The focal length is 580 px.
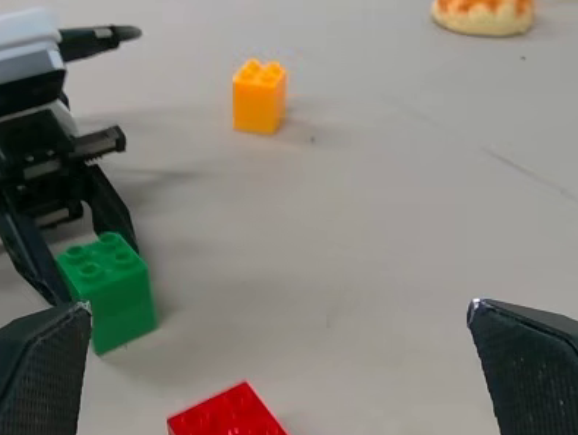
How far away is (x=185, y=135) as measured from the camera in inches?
15.72

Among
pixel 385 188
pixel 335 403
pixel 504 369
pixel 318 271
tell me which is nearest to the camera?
pixel 504 369

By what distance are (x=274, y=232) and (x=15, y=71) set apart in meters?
0.148

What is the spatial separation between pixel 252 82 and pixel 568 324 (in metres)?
0.329

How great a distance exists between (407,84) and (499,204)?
173 mm

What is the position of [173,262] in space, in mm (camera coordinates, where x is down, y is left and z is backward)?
(23, 58, -289)

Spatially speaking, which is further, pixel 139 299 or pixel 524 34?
pixel 524 34

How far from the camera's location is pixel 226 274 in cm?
28.4

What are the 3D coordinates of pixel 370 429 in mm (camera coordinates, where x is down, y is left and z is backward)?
(78, -30, -213)

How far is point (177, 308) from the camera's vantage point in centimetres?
26.4

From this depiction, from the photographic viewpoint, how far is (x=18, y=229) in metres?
0.255

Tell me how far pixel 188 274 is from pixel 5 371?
0.714ft

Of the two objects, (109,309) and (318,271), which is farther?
(318,271)

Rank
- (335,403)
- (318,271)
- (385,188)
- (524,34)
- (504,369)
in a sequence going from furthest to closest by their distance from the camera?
(524,34) > (385,188) > (318,271) > (335,403) > (504,369)

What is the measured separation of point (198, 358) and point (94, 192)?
0.111 metres

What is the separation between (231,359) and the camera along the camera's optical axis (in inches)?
9.41

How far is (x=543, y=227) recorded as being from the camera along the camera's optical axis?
320 mm

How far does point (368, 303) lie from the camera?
10.58 inches

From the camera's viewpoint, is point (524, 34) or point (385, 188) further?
point (524, 34)

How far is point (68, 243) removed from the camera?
30.3 cm

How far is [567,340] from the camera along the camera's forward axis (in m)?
0.078

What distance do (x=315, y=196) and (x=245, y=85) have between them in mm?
99

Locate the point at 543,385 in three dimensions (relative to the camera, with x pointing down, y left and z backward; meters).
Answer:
(0.023, -0.034, -0.081)
